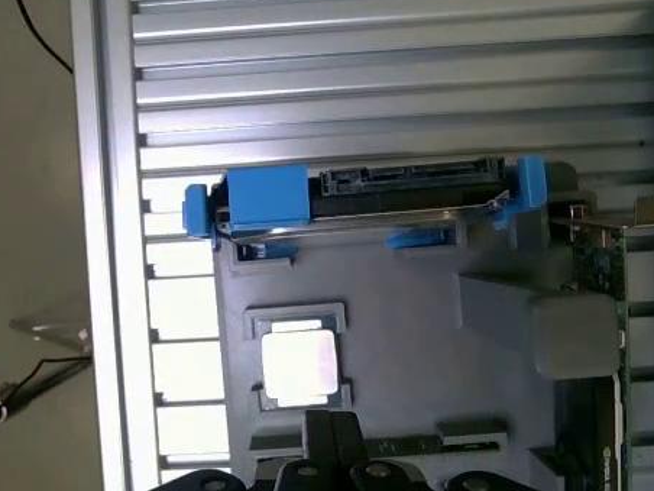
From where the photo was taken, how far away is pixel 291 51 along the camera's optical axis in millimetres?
344

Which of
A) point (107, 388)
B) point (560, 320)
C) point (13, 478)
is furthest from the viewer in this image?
point (13, 478)

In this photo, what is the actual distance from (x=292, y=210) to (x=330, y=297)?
0.160m

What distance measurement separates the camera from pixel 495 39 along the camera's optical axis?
0.346 m

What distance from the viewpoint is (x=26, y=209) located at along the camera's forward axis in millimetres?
1165

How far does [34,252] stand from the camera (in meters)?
1.163

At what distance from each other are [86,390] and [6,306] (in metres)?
0.249

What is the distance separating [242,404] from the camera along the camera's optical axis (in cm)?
33.1

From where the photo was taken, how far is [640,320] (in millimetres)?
346

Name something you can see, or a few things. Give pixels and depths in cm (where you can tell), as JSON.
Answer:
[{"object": "hard drive", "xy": [402, 190], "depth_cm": 18.9}, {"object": "green card", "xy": [604, 288]}, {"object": "grey holder", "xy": [431, 361], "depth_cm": 33.6}, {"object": "cpu", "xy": [297, 361], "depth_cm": 32.0}]

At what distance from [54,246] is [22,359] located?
0.253 meters

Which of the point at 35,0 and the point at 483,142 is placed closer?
the point at 483,142

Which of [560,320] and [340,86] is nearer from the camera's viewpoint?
[560,320]

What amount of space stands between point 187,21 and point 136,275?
157 millimetres

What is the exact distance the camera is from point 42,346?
1161mm

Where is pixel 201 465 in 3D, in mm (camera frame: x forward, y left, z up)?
(339, 77, -135)

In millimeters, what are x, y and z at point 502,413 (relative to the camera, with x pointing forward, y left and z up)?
(337, -103, -99)

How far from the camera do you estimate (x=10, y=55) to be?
3.853ft
